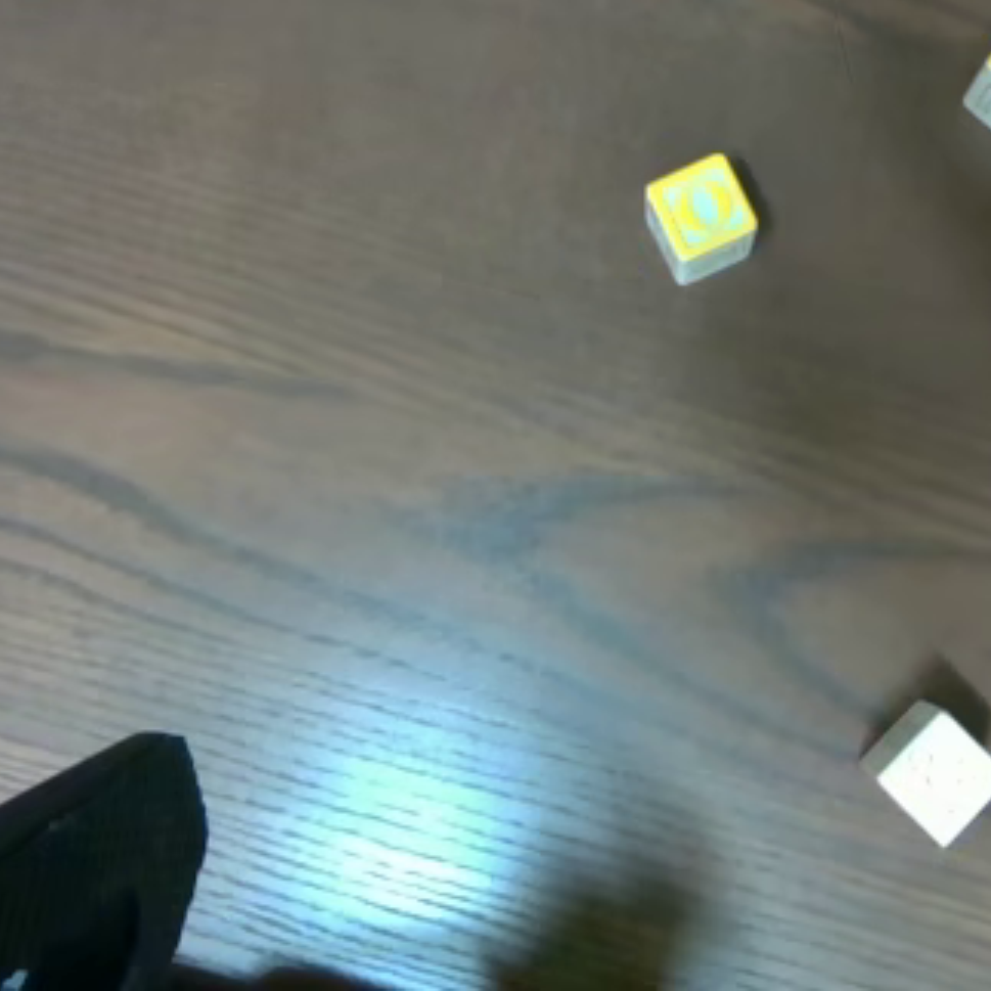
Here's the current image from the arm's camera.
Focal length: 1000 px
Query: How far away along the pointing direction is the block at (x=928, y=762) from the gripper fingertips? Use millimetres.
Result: About 164mm.
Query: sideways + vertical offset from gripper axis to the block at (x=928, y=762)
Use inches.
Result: Right: 3.5in / down: 6.1in.
